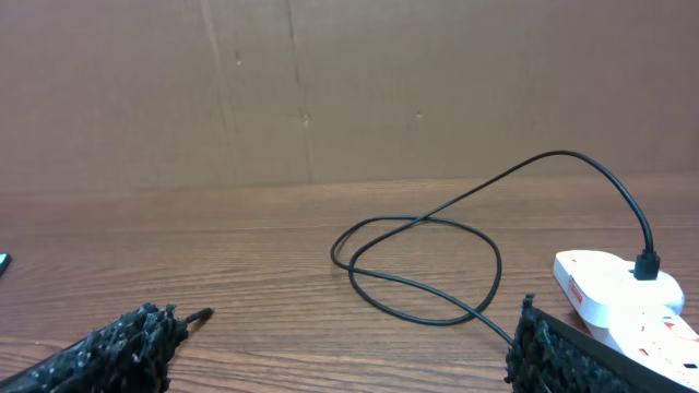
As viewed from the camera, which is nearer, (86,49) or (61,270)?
(61,270)

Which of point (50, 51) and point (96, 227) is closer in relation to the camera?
point (96, 227)

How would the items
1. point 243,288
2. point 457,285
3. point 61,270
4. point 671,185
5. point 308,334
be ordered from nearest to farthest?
point 308,334 < point 457,285 < point 243,288 < point 61,270 < point 671,185

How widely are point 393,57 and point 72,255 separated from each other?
0.56 meters

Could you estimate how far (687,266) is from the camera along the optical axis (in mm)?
366

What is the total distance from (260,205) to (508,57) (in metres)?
0.46

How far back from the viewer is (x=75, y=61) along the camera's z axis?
0.63 metres

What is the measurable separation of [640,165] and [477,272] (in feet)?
1.33

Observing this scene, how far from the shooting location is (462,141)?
23.50 inches

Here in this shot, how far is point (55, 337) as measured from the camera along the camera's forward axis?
36.1cm

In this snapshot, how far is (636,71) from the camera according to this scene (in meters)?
0.52

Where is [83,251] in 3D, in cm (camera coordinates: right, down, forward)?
(-38.7, 8.3, 51.7)

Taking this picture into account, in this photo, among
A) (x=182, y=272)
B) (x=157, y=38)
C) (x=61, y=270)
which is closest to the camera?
(x=182, y=272)

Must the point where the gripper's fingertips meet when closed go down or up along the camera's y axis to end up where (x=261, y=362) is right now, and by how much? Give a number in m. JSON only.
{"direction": "down", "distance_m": 0.112}

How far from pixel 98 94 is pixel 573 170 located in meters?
0.85

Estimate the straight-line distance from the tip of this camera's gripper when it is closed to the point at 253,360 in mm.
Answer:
258

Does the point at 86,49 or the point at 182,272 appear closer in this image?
the point at 182,272

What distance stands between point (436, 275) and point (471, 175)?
0.28 meters

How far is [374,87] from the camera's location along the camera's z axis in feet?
1.91

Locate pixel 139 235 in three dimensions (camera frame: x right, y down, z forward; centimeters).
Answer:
(-32.0, 6.2, 54.5)

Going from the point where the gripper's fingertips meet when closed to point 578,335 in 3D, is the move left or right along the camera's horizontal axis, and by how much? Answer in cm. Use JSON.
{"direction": "right", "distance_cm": 4.9}

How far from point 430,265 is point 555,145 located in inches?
13.41

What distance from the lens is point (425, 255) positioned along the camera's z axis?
427 millimetres

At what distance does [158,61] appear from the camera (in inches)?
24.08

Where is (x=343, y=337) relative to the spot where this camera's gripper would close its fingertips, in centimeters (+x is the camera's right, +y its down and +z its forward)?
(-0.2, 9.7, 23.2)

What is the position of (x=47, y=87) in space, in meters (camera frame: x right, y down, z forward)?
(-0.563, -0.202, 0.661)

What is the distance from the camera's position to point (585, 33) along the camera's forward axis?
0.51m
